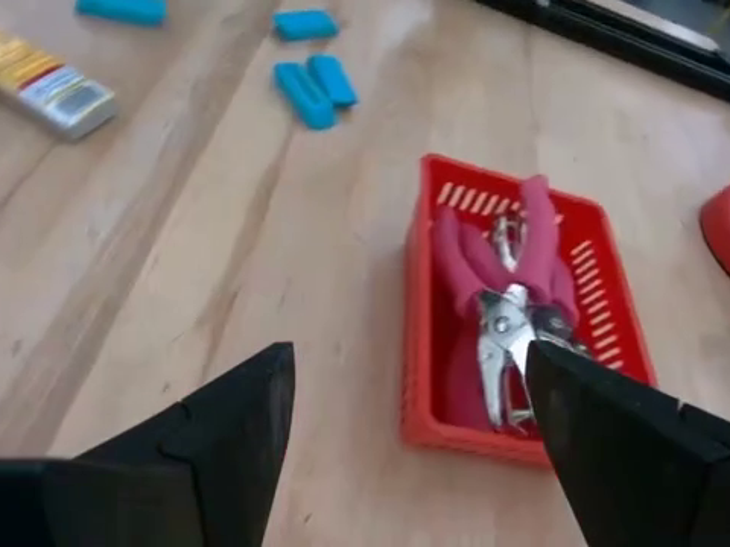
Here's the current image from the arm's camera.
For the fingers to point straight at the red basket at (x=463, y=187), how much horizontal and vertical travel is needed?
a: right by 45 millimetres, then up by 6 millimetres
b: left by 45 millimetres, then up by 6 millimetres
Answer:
a: right by 45 millimetres, then up by 6 millimetres
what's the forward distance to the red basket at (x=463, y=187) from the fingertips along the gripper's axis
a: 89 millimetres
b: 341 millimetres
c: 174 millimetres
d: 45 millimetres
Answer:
c: 174 millimetres
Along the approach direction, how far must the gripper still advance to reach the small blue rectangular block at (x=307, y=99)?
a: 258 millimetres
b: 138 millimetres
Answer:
a: 258 millimetres
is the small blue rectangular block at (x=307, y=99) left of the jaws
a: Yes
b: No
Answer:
a: Yes
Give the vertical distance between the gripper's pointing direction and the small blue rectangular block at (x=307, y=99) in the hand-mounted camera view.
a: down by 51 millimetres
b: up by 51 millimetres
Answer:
b: up by 51 millimetres
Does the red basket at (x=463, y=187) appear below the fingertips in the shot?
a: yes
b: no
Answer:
b: no
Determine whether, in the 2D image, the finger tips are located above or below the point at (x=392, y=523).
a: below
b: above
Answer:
b: above
